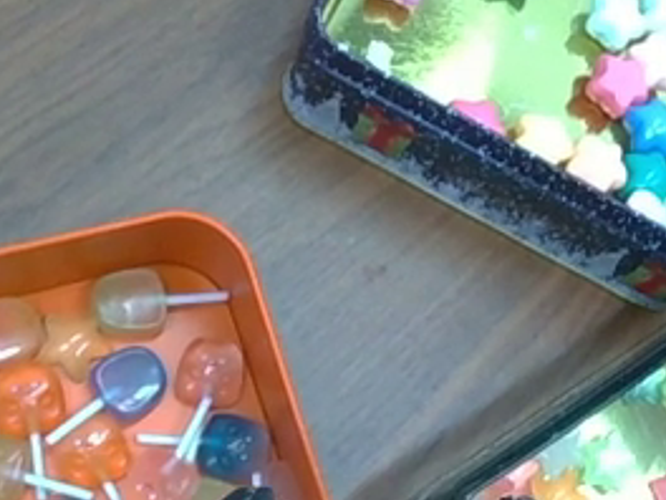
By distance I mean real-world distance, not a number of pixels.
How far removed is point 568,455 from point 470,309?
0.205 ft

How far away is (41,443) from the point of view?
298 mm

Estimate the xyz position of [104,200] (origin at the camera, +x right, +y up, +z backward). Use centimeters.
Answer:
(-7.3, 1.5, -33.1)

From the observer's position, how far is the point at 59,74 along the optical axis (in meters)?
0.340

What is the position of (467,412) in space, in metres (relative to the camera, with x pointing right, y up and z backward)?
(0.047, -0.057, -0.339)

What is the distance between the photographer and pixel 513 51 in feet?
1.251

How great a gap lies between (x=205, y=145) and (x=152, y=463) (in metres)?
0.109

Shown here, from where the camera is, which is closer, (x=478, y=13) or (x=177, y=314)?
(x=177, y=314)

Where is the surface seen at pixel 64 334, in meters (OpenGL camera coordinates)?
(-0.082, -0.027, -0.310)

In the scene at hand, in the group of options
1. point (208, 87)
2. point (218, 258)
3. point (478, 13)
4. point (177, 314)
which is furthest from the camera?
point (478, 13)

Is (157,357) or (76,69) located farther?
(76,69)

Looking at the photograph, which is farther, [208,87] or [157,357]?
[208,87]

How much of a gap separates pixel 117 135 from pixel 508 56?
0.486ft

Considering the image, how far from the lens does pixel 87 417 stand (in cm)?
30.1

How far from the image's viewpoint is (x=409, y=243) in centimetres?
35.2

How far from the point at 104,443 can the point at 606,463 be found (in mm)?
170

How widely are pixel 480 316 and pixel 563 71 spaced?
0.346 ft

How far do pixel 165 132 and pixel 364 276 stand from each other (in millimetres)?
82

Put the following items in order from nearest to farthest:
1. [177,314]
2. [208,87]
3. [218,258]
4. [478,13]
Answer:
[218,258]
[177,314]
[208,87]
[478,13]

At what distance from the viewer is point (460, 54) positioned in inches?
14.75

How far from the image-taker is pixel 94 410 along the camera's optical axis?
0.990ft

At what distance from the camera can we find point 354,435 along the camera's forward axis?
1.074 feet

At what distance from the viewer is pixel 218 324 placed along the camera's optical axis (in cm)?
32.5
